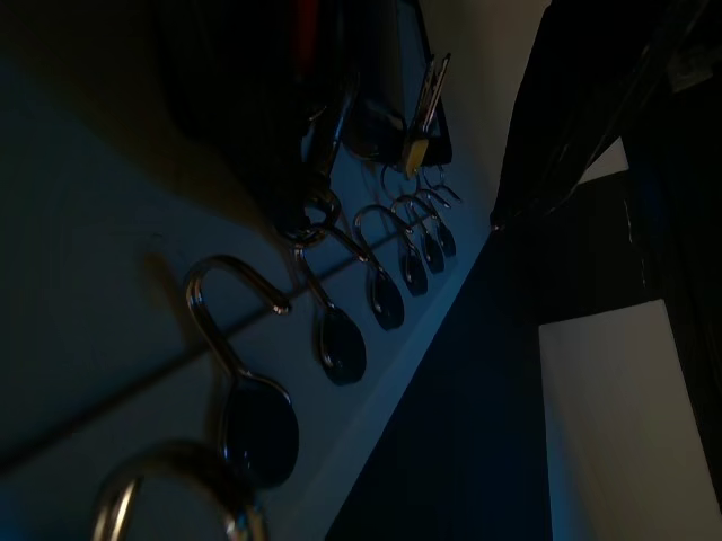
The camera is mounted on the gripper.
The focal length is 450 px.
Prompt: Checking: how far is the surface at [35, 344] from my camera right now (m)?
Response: 0.062 m

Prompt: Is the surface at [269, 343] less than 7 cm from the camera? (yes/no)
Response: no

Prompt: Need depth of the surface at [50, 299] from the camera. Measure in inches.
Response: 2.5 in

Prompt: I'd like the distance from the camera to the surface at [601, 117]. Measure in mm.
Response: 74 mm

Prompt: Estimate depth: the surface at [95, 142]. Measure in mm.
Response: 75 mm

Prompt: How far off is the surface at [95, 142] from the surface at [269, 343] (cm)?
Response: 5.1 cm

